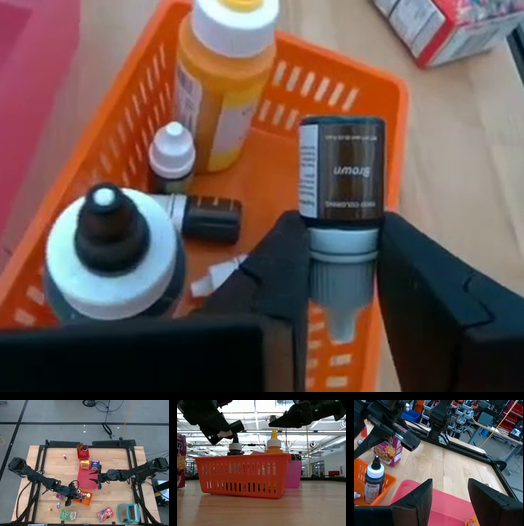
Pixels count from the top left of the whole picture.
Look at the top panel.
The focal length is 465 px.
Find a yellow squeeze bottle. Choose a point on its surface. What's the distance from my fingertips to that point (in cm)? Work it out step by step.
Where the fingertips would meet: at (343, 228), depth ≈ 11.0 cm
Yellow squeeze bottle: at (225, 71), depth ≈ 15.4 cm
Ahead = object depth − fingertip depth = 15.4 − 11.0 = 4.4 cm
Right of the fingertips ≈ -3.5 cm
Down from the fingertips ≈ -4.4 cm
Total distance = √(ahead² + right² + down²) = √(4.4² + (-3.5)² + (-4.4)²) = 7.1 cm
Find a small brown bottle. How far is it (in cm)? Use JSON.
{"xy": [343, 172], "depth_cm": 9.5}
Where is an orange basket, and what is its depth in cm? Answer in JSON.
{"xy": [331, 79], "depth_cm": 21.2}
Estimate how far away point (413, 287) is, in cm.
7.6
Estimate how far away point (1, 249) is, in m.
0.182
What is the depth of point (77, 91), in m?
0.224
